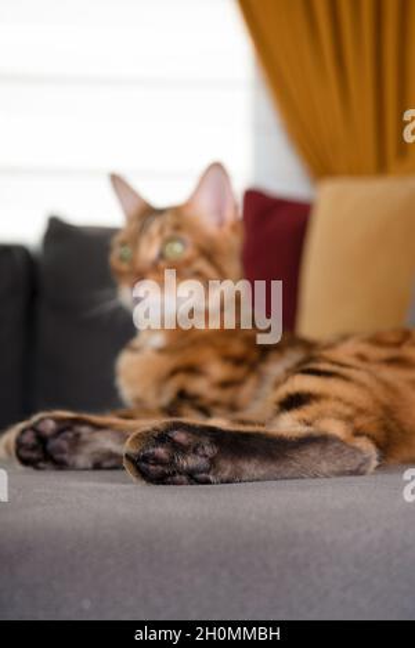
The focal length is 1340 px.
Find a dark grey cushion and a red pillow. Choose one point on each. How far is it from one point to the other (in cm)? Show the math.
Dark grey cushion: pixel (76, 321), depth: about 241.6 cm
Red pillow: pixel (274, 245), depth: about 235.3 cm
Difference in the image plane: about 37.9 cm
Depth difference = 241.6 - 235.3 = 6.3 cm
Total distance = sqrt(difference in the image plane^2 + depth difference^2) = sqrt(37.9^2 + 6.3^2) = 38.4 cm
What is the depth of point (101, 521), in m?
1.232
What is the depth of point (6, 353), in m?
2.391
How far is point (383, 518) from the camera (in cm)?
124.2
